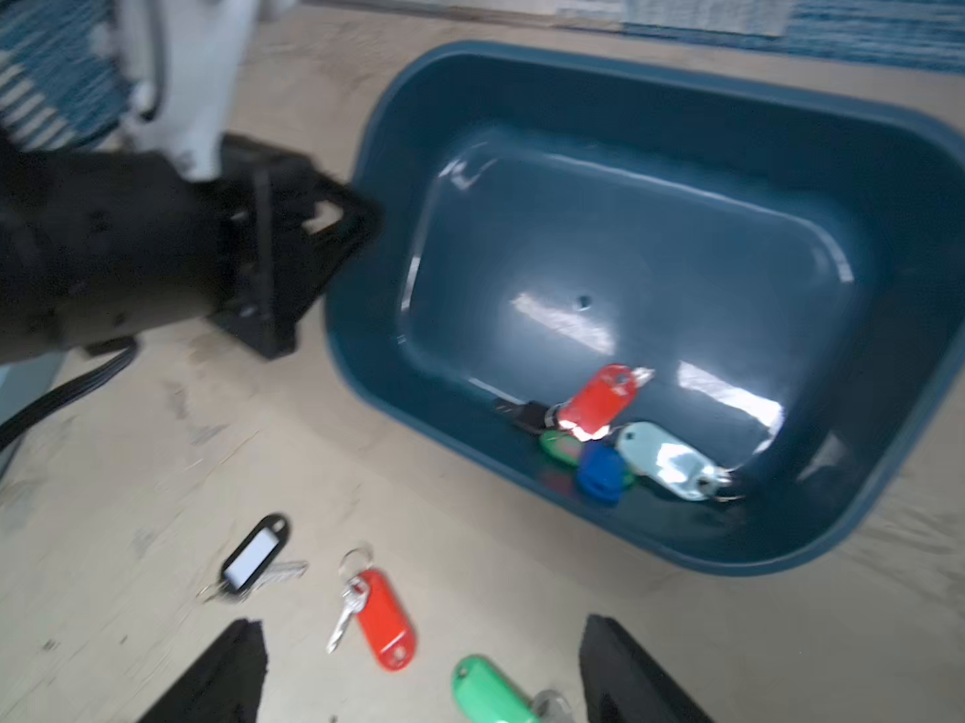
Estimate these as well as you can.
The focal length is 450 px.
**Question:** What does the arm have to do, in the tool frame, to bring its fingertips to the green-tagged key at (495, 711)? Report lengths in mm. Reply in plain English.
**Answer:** The gripper should go 34mm right, 127mm down and 61mm forward.

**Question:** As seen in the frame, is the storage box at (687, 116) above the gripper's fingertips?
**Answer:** Yes.

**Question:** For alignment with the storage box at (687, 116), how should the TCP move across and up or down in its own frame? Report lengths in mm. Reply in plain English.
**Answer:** 107mm right and 101mm up should do it.

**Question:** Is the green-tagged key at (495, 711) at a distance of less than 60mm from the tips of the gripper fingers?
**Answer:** no

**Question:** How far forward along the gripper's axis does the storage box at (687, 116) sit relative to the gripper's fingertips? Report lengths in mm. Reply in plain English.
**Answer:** It's 147mm.

